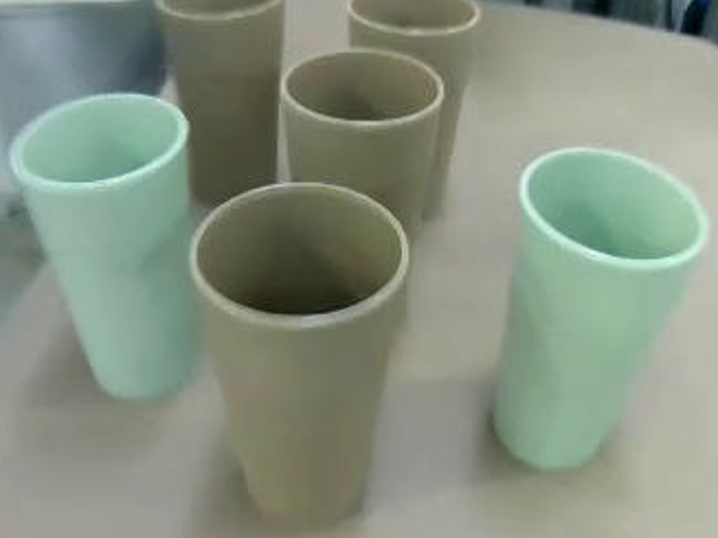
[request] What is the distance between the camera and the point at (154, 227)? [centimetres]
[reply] Around 43.0cm.
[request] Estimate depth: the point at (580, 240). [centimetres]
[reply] Close to 47.2cm.
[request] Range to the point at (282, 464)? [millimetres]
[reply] Around 394mm.
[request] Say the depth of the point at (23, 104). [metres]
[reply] Maybe 1.565m.
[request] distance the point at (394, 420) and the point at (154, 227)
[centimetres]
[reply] 19.4cm
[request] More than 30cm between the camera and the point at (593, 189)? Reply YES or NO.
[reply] YES
